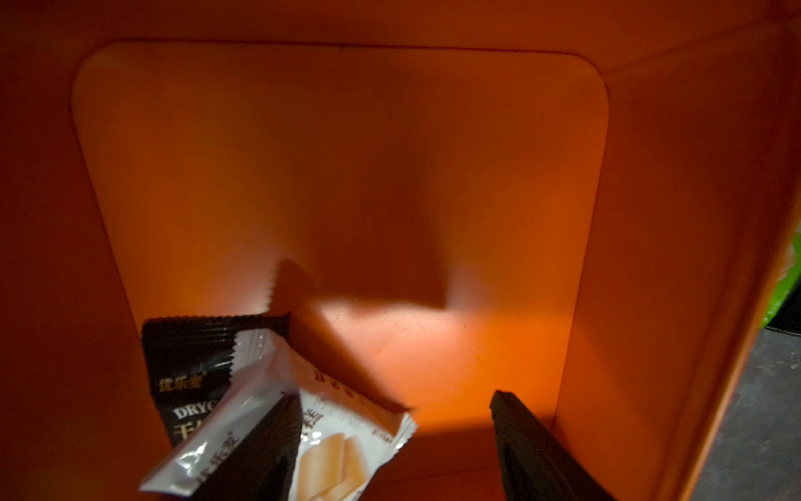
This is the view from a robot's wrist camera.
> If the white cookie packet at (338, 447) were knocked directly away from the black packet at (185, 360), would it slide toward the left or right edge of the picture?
right
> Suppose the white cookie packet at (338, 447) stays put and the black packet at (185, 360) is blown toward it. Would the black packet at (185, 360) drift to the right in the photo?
yes
